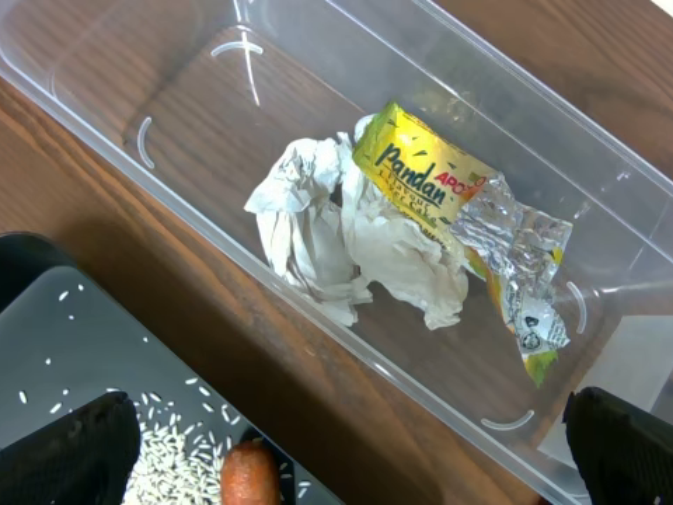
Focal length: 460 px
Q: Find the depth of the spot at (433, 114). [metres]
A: roughly 0.240 metres
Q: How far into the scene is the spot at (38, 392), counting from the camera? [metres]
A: roughly 0.239 metres
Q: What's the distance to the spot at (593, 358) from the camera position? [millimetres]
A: roughly 264 millimetres
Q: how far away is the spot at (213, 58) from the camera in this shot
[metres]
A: roughly 0.280 metres
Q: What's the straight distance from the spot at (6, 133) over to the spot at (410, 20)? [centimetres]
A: roughly 23.5 centimetres
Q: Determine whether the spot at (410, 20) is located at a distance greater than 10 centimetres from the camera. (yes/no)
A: yes
